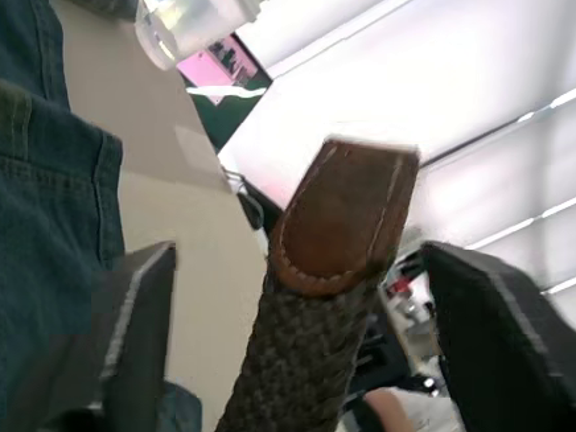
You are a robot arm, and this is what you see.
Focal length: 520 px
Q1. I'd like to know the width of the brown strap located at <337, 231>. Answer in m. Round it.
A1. The true width of the brown strap located at <337, 231> is 0.02 m.

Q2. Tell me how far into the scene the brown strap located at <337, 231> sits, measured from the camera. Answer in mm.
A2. From the viewpoint of this photo, the brown strap located at <337, 231> is 90 mm away.

